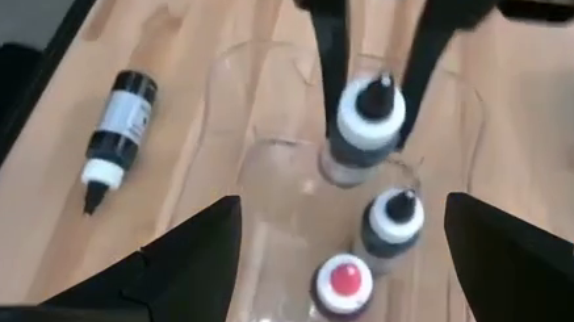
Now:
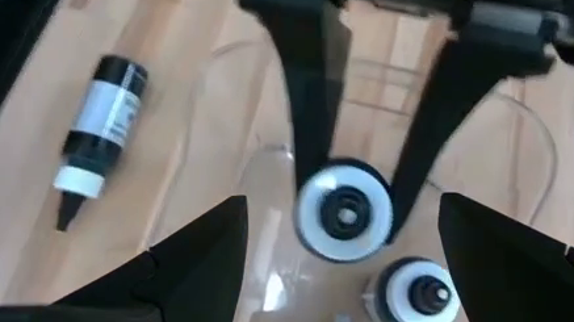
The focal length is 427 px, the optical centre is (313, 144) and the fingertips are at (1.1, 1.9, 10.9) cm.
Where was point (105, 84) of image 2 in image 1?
[124, 93]
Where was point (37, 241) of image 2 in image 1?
[64, 228]
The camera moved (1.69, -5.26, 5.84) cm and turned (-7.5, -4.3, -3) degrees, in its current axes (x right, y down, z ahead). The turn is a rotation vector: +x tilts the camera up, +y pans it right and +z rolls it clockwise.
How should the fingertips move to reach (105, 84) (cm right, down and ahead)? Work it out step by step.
Match in image 1: (124, 93)
Lens distortion: small
With the camera's turn undone = (124, 93) rotated by (7.5, 4.3, 3) degrees = (161, 28)
Shift in x = 161 - 105 = 56 px
Pixels from centre = 161 - 313 = -152 px
Depth = (focal length * move right - pixels from centre * move ahead) / shift = (427 * 1.69 - (-152) * 5.84) / 56 = (721.63 - (-887.68)) / 56 = 1609.31 / 56 = 28.7 cm
Right of the camera ~ -14.2 cm
Down from the camera ~ -4.1 cm
From the fingertips = (right, down, depth) - fingertips = (-14.2, -4.1, 28.7) - (1.1, 1.9, 10.9) = (-15.3, -6.0, 17.8) cm
Would the fingertips close on that exact spot? no
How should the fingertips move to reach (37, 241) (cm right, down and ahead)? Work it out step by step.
Match in image 1: (64, 228)
Lens distortion: small
With the camera's turn undone = (64, 228) rotated by (7.5, 4.3, 3) degrees = (106, 157)
Shift in y = 157 - 241 = -84 px
Pixels from centre = 157 - 144 = 13 px
Depth = (focal length * move down - pixels from centre * move ahead) / shift = (427 * (-5.26) - 13 * 5.84) / (-84) = (-2246.02 - 75.92) / (-84) = -2321.94 / (-84) = 27.6 cm
Right of the camera ~ -18.1 cm
Down from the camera ~ 6.3 cm
From the fingertips = (right, down, depth) - fingertips = (-18.1, 6.3, 27.6) - (1.1, 1.9, 10.9) = (-19.2, 4.4, 16.7) cm
Would the fingertips close on that exact spot? no
